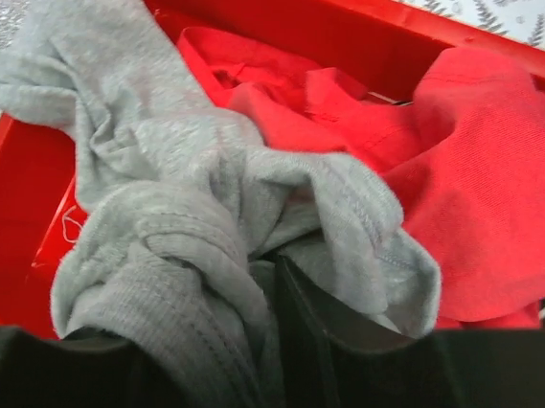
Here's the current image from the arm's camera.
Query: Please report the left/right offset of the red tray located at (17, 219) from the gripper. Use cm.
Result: left by 17.8cm
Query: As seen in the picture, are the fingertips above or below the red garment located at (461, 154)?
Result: below
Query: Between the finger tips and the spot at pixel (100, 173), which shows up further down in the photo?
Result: the finger tips
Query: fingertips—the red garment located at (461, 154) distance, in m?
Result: 0.087m
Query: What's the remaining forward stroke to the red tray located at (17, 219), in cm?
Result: 10.8cm
